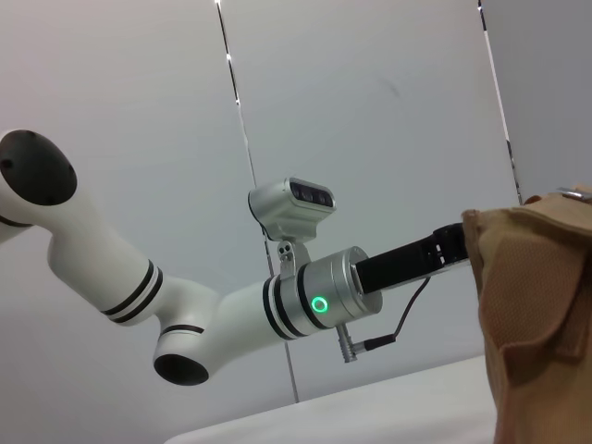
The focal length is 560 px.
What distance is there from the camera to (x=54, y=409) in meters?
0.79

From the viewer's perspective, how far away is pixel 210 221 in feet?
2.69

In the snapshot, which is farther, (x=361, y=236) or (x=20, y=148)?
(x=361, y=236)

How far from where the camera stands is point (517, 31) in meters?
0.82

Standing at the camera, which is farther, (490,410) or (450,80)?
(450,80)

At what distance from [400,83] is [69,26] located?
0.48m

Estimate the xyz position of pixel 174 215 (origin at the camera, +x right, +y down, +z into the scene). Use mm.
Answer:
(-186, -11, 815)

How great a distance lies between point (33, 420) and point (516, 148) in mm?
808

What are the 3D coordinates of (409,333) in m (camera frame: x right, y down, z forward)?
(0.166, 0.171, 0.871)

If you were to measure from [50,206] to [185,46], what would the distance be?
43.9 cm

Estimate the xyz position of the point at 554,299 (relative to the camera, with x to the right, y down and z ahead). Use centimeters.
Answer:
(14.6, 4.4, 32.7)

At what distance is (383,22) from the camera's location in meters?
0.85

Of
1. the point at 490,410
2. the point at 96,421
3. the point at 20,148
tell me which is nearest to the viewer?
the point at 20,148

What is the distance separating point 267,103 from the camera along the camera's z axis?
83.2 centimetres

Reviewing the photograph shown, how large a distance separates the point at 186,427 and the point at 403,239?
16.71 inches

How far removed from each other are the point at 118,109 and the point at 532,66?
59.3 centimetres

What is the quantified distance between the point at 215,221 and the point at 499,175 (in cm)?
44.4

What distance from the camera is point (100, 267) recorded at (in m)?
0.49

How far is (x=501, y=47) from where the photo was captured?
85.1 cm

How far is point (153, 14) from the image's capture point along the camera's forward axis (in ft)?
2.67

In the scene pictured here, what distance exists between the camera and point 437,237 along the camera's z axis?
455 millimetres

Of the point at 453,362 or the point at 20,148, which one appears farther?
the point at 453,362

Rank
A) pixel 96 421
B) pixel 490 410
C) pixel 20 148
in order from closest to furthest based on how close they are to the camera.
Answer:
1. pixel 20 148
2. pixel 490 410
3. pixel 96 421
